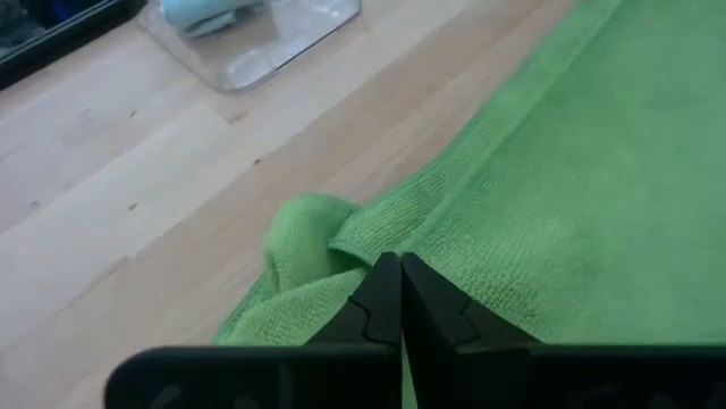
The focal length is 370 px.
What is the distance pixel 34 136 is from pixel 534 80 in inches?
15.14

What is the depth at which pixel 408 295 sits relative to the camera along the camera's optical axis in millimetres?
85

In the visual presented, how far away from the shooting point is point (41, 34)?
36.5 centimetres

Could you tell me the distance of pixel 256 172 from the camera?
0.227m

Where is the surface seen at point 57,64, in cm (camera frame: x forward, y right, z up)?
(36.6, -31.1, 14.4)

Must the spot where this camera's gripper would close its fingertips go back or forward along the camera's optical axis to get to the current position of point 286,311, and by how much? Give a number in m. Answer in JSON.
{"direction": "forward", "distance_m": 0.021}

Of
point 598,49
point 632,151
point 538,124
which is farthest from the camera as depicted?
point 598,49

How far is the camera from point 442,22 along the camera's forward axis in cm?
28.0

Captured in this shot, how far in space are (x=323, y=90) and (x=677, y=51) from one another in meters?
0.214

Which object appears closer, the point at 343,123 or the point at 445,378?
the point at 445,378

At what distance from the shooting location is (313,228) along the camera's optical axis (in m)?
0.158

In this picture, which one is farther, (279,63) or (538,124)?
(279,63)

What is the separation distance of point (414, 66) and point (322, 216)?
0.148 meters

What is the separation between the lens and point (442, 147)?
0.209m

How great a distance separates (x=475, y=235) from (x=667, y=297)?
7.3cm

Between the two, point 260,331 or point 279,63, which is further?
point 279,63

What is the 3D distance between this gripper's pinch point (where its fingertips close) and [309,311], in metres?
0.041

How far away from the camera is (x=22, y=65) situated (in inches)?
14.16

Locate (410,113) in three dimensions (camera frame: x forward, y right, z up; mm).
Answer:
(231, 28, 59)

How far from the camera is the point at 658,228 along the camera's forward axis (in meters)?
0.151

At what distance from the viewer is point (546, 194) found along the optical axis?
0.549 feet

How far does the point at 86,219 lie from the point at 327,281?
0.632 feet

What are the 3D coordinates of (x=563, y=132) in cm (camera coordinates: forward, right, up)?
(18.9, 10.2, 3.9)

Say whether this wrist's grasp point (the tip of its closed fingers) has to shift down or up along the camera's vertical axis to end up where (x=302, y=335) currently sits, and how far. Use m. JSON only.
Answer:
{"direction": "down", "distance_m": 0.025}

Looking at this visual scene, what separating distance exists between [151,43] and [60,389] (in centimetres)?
31.0

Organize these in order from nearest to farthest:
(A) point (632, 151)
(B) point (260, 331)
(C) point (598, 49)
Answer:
(B) point (260, 331)
(A) point (632, 151)
(C) point (598, 49)

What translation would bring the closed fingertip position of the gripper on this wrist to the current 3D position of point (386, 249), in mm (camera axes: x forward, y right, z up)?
(45, -2, 2)
